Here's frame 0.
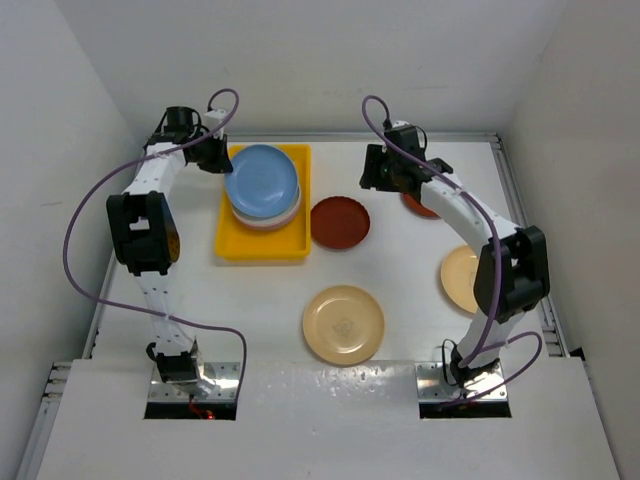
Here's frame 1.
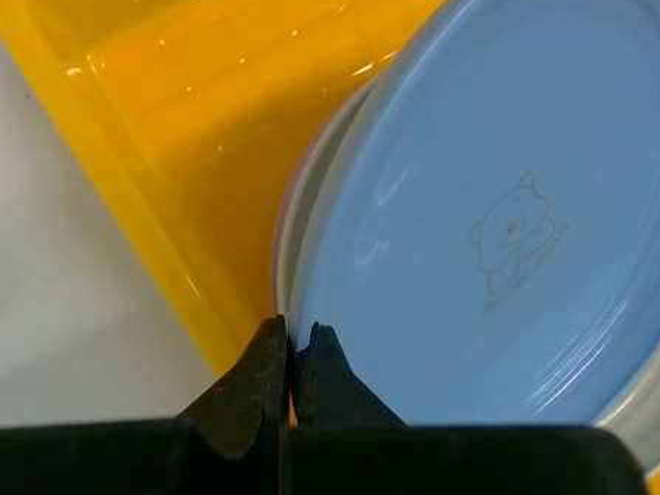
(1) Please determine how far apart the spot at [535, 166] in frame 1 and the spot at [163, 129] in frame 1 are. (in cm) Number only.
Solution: 15.2
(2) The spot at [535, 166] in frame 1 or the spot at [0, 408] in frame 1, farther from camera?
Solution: spot at [0, 408] in frame 1
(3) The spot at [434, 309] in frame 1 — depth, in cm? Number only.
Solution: 17.5
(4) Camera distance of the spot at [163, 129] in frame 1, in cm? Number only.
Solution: 24.5
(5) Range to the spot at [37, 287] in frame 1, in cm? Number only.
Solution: 24.1
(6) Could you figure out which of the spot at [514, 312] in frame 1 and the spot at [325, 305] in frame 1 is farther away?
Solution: spot at [514, 312] in frame 1
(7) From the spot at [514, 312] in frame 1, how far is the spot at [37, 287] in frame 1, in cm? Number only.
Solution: 19.0
